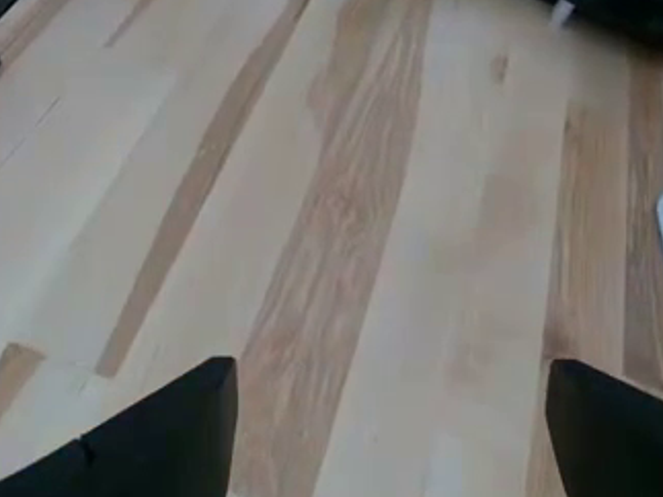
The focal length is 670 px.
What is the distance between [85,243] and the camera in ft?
0.968

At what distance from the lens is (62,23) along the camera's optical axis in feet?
1.199

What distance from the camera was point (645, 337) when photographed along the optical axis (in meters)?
0.342

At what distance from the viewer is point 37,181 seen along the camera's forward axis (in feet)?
1.006

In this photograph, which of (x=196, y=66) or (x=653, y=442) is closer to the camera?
(x=653, y=442)

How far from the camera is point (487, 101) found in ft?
1.363

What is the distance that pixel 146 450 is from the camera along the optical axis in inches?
2.76

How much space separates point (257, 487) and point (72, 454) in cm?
19.8

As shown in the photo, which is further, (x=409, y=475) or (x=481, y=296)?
(x=481, y=296)

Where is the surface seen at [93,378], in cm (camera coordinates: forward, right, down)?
(26.2, -9.5, 5.2)

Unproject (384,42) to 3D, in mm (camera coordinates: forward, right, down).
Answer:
(423, 33, -130)

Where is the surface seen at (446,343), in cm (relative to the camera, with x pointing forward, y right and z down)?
(31.0, 5.4, 4.5)

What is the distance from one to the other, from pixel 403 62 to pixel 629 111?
0.159 meters

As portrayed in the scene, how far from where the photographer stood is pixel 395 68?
0.412 metres

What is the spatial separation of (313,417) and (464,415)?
69 millimetres

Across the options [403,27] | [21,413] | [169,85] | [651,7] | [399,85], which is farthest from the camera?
[651,7]

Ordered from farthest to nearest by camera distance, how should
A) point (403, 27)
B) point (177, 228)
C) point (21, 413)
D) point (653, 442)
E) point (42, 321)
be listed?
point (403, 27) → point (177, 228) → point (42, 321) → point (21, 413) → point (653, 442)

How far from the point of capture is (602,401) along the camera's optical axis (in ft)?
0.286

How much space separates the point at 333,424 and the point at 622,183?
0.244 meters

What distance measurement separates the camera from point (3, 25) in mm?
355

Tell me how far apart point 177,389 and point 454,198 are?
291 mm

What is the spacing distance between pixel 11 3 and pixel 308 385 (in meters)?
0.266

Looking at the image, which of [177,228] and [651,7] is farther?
[651,7]
